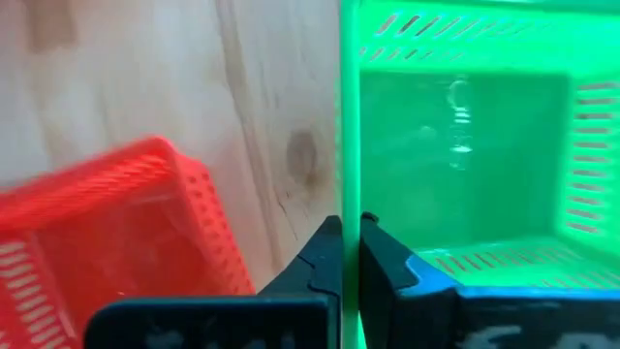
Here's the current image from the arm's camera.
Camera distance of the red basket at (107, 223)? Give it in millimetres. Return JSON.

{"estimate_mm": 191}

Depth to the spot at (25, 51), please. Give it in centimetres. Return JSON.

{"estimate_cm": 18.5}

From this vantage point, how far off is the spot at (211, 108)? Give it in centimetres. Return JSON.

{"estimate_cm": 18.0}

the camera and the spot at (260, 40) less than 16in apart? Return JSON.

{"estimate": true}

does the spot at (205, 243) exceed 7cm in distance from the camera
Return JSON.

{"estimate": true}

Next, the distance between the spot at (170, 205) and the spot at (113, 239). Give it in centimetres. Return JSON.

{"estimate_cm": 4.4}

